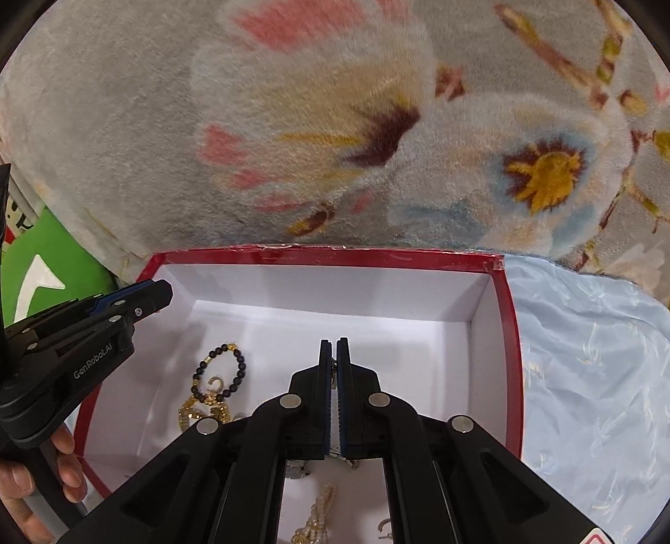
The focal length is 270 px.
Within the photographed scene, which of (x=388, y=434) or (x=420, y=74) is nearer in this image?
(x=388, y=434)

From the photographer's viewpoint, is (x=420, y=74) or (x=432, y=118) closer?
(x=420, y=74)

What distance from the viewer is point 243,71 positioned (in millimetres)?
118

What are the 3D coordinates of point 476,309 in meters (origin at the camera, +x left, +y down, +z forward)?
(-0.115, 0.030, 0.193)

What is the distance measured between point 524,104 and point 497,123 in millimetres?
24

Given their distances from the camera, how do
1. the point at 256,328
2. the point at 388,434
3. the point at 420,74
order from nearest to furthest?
the point at 388,434, the point at 420,74, the point at 256,328

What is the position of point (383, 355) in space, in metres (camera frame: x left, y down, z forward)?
(-0.041, 0.071, 0.216)

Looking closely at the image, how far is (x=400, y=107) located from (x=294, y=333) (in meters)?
0.209

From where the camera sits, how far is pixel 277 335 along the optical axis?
0.821ft

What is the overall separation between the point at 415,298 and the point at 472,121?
0.139 m

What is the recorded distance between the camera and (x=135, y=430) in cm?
19.1

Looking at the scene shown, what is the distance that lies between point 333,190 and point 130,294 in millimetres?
158

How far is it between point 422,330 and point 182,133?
25.6 centimetres

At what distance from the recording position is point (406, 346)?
217 mm

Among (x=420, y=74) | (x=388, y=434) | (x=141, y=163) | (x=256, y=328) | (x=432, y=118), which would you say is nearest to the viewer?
(x=388, y=434)

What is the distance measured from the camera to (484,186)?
6.41 inches

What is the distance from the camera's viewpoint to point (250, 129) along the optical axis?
155 mm

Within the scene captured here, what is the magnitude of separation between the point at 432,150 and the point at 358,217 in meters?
0.086

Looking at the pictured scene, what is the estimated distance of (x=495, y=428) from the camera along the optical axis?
4.44 inches

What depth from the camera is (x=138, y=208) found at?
23.0cm

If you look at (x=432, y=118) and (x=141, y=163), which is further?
(x=141, y=163)

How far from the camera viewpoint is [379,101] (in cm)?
13.0

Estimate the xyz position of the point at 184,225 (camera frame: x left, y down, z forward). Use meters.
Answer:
(0.164, -0.052, 0.256)
